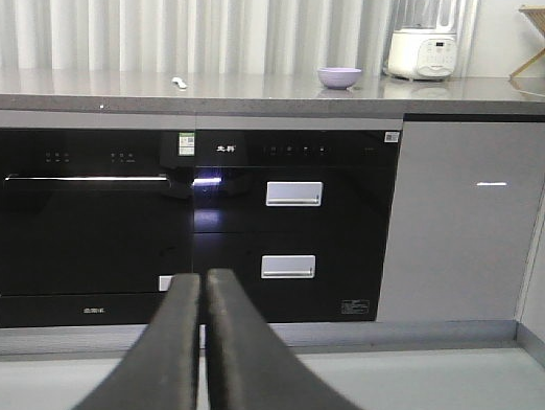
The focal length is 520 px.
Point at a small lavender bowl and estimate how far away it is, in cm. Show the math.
Pixel: (340, 77)
Endpoints: (318, 78), (358, 78)
Size in pixels = 358 − 318 = 40 px
Physical size ≈ 11.7 cm
Distance from the camera = focal length × physical size ÷ size in pixels = 520 × 11.7 ÷ 40 = 152.1 cm
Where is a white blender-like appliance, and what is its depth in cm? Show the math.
Pixel: (425, 27)
Endpoints: (394, 24), (458, 30)
Size in pixels = √((458 − 394)² + (30 − 24)²) = 64 px
Physical size ≈ 22.4 cm
Distance from the camera = focal length × physical size ÷ size in pixels = 520 × 22.4 ÷ 64 = 182.0 cm
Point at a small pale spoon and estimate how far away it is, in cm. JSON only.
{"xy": [181, 84], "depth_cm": 159.2}
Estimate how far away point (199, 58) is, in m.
2.01
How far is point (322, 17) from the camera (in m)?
1.98
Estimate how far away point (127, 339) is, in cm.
163.3
